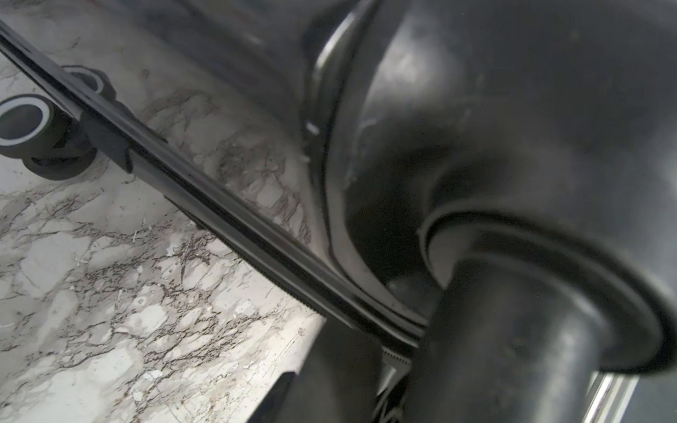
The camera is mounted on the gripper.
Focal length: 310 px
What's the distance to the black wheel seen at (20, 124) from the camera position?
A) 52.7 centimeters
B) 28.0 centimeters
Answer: B
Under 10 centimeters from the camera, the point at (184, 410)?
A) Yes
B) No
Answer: B
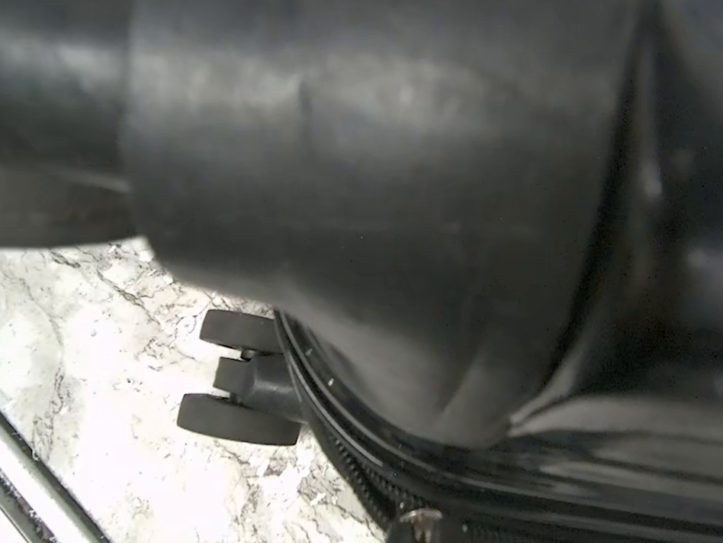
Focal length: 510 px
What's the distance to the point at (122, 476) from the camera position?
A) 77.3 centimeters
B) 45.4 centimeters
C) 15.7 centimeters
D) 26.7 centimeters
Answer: D
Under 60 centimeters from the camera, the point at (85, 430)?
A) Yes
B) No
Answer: A
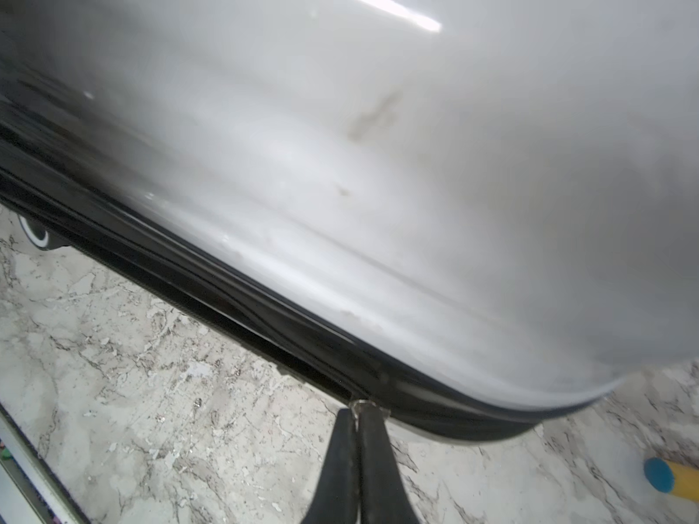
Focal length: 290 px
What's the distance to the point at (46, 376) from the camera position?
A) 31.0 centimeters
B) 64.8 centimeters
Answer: A
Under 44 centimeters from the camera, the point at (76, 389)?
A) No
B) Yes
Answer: B
